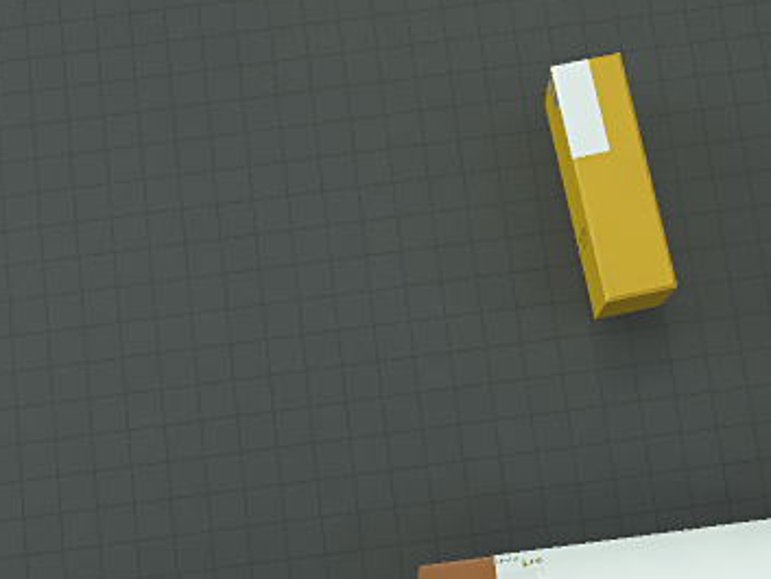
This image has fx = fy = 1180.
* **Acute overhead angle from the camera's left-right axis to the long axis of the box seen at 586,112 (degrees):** 79
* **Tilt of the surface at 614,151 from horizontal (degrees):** 0
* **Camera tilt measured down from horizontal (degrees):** 79
